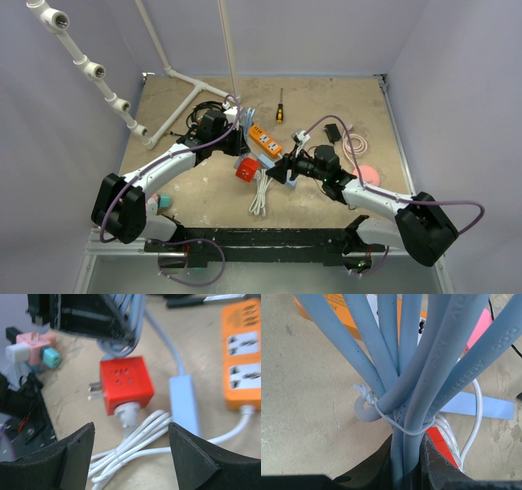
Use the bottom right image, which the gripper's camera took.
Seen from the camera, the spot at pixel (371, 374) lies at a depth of 92 millimeters.
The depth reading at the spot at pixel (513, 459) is 332 millimeters.
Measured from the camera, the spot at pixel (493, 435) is 318 millimeters away.
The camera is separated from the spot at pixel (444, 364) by 63 millimeters.
